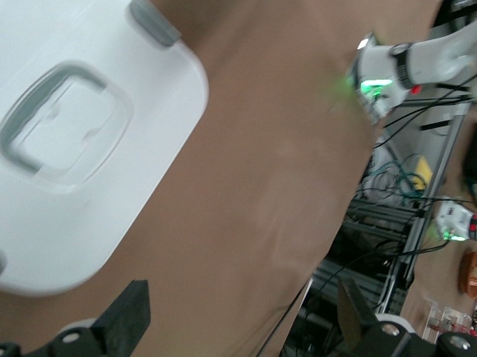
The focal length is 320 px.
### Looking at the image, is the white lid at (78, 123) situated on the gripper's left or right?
Looks like left.

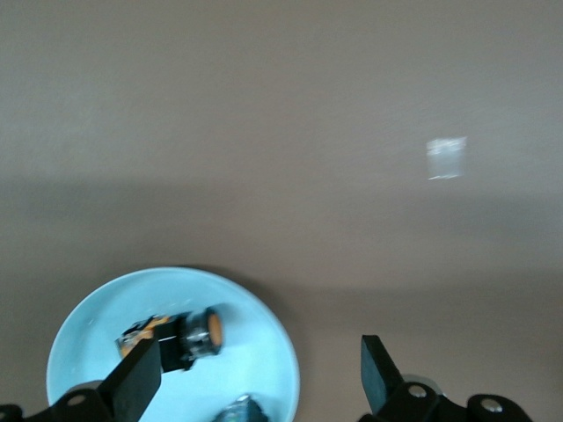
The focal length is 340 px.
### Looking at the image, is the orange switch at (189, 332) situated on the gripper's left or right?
Looks like left.

